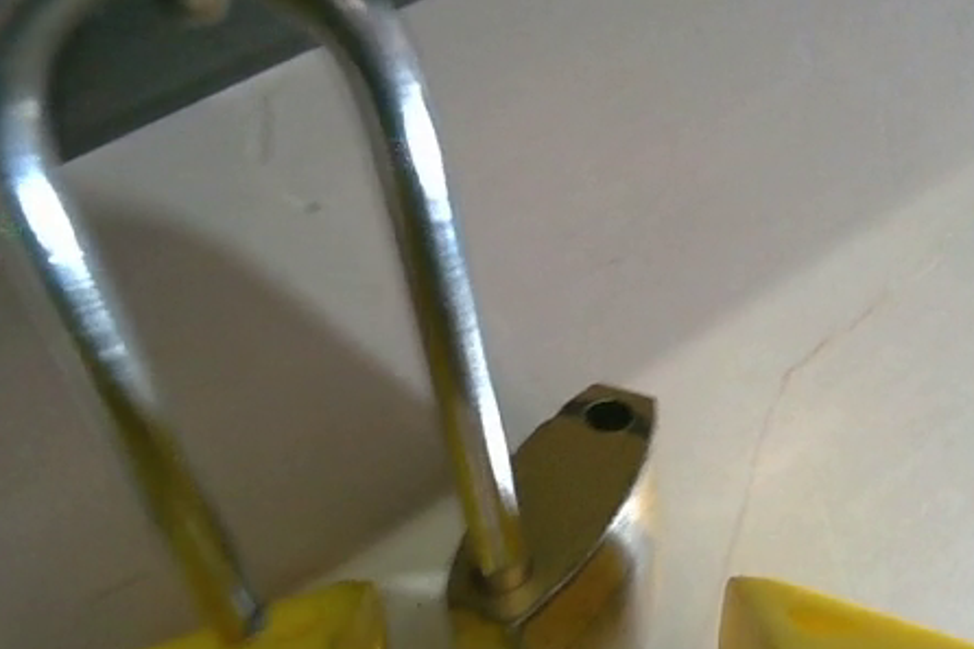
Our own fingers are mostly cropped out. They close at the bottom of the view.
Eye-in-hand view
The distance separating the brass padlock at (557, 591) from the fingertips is 2.5 cm.
